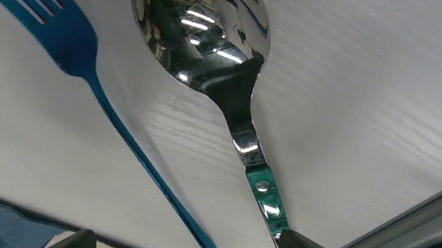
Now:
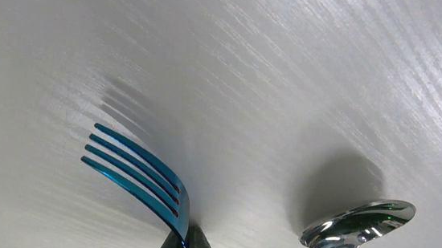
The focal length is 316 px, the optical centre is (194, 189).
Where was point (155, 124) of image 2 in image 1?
out of view
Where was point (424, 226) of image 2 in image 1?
[336, 45]
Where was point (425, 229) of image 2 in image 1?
[339, 49]
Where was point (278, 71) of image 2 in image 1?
out of view
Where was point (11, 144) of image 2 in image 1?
out of view
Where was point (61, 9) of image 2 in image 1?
out of view
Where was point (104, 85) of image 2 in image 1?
out of view
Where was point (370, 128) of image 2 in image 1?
out of view
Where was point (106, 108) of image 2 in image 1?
out of view
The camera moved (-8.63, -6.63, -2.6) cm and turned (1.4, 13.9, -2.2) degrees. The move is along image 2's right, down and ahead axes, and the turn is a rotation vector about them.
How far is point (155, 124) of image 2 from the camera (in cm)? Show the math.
Match in image 1: out of view, so can't triangulate
Estimated depth ≈ 10.5 cm
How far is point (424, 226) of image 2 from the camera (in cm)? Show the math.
Match in image 1: (336, 45)
Lens distortion: small
Without the rotation = (336, 45) rotated by (-1.4, -13.9, 2.2) degrees = (255, 68)
Parallax in x = 255 − 424 = -169 px
Pixels from centre = 255 − 194 = 61 px
Depth = (focal length × move right − pixels from centre × move ahead) / parallax = (316 × (-8.63) − 61 × (-2.6)) / (-169) = (-2727.08 − (-158.6)) / (-169) = -2568.48 / (-169) = 15.2 cm
